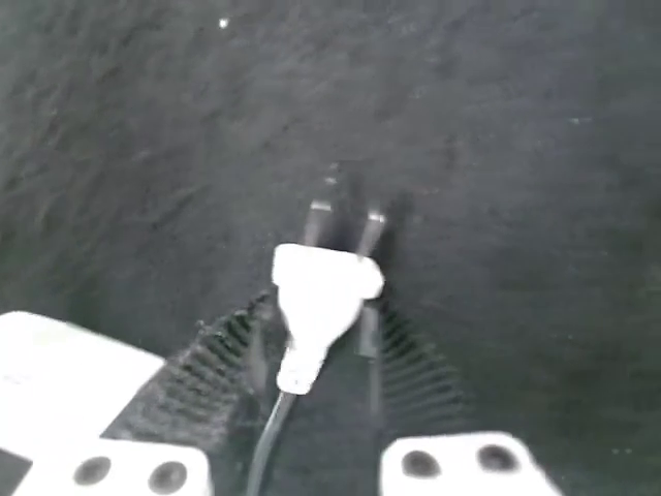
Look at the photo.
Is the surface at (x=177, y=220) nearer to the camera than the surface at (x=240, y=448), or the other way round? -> Of the surface at (x=177, y=220) and the surface at (x=240, y=448), the one nearer the lens is the surface at (x=240, y=448).
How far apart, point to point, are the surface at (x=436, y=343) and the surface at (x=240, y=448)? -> The surface at (x=240, y=448) lies at a distance from the surface at (x=436, y=343) of about 2.1 in.
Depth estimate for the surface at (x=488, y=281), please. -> The distance between the camera and the surface at (x=488, y=281) comes out to 4.5 in.
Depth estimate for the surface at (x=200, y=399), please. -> The surface at (x=200, y=399) is at a depth of 3.5 in.
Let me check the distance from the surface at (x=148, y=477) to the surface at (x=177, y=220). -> In the real scene, the surface at (x=148, y=477) and the surface at (x=177, y=220) are separated by 2.6 in, point to point.
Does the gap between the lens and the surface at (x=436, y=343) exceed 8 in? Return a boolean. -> False
